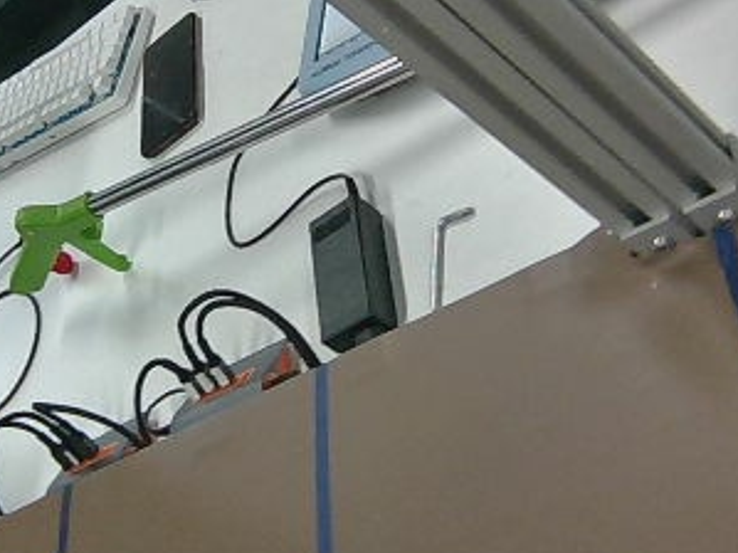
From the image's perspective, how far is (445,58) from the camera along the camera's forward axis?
0.435 meters

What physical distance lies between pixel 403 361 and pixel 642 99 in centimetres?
22.2

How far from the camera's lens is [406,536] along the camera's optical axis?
58.0 centimetres

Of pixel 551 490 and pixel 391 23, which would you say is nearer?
pixel 391 23

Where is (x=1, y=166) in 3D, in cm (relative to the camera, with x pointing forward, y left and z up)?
(128.6, 42.3, 12.6)

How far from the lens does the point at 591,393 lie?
54.3 cm

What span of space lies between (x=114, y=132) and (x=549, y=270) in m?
0.667

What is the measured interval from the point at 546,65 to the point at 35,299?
2.581 ft

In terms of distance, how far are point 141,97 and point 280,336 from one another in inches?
15.64

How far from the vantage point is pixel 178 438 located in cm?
73.0

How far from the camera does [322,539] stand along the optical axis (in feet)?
2.019

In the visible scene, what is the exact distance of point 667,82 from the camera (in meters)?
0.472

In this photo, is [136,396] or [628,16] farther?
[136,396]

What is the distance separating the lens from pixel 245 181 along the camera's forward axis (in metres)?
0.946

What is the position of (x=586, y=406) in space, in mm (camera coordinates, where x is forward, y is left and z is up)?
(542, -98, -58)

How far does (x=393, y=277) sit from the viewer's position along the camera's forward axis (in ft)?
2.542

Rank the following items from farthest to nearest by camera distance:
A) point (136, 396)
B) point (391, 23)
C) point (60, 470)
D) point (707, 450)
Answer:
point (60, 470) → point (136, 396) → point (707, 450) → point (391, 23)

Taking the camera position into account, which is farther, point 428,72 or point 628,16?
point 628,16

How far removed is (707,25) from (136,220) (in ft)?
1.793

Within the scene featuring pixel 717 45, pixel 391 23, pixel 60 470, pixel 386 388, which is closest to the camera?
pixel 391 23

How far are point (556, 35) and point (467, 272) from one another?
315 mm

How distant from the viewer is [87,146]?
1167 millimetres

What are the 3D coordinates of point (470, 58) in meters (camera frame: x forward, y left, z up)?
(0.435, -0.038, 0.083)
